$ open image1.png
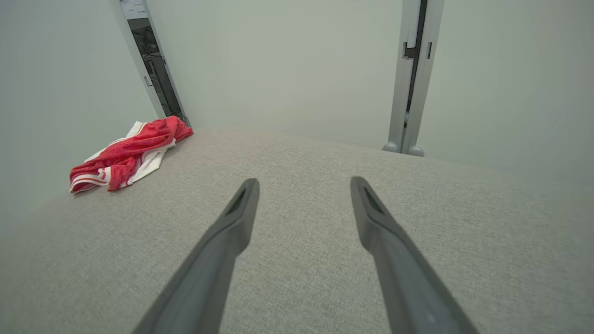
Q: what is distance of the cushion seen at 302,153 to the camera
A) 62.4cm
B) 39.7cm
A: B
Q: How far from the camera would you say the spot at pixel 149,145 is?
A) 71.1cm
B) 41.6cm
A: B
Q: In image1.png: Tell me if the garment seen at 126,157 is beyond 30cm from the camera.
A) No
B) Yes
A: B
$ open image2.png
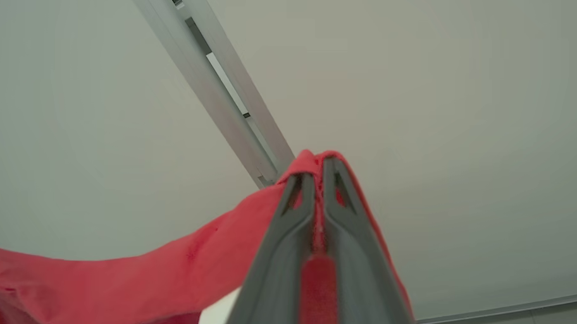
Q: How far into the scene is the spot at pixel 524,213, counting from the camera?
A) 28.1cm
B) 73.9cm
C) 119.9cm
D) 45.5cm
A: D
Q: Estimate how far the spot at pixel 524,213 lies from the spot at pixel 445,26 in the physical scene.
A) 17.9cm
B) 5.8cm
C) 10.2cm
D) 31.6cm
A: D
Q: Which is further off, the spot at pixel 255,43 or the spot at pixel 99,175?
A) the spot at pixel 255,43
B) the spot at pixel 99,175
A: B
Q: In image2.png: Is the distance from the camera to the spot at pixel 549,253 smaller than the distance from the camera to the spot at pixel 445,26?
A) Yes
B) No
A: B
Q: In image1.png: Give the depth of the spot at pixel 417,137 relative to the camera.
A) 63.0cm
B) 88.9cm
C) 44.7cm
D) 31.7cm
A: A
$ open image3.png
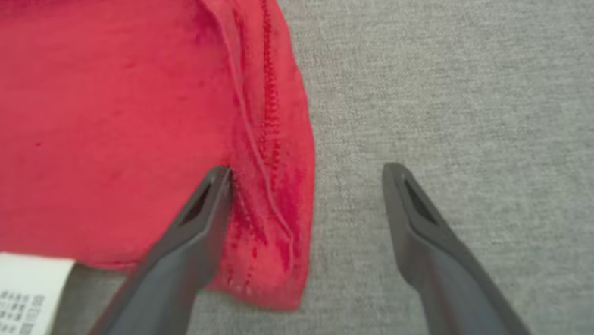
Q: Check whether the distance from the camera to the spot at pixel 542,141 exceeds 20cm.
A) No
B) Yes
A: A
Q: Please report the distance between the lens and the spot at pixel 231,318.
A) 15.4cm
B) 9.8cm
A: B
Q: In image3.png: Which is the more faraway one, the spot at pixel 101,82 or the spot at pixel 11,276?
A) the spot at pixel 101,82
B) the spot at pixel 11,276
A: A
